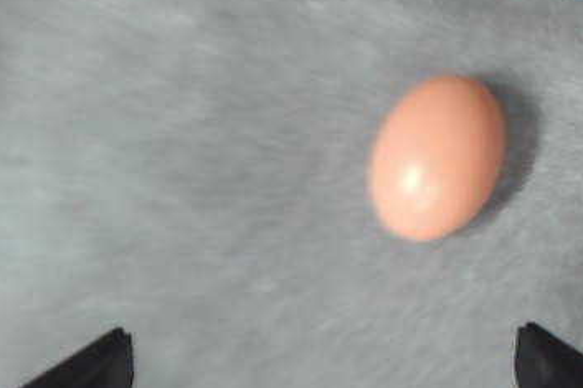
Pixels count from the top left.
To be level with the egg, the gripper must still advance 5 inches.
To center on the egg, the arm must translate right.
